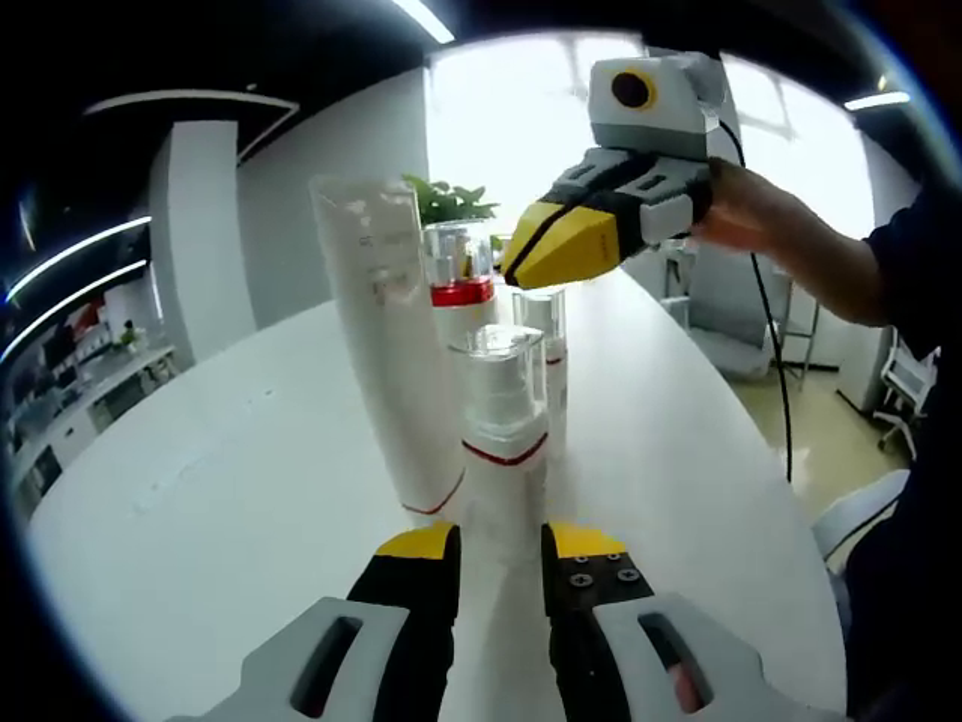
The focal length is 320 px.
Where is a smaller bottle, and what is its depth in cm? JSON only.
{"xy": [499, 357], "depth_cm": 10.1}
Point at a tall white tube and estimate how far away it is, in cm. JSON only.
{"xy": [369, 229], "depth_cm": 9.7}
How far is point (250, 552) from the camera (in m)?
0.142
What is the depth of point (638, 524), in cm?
15.9
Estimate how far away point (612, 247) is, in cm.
12.0
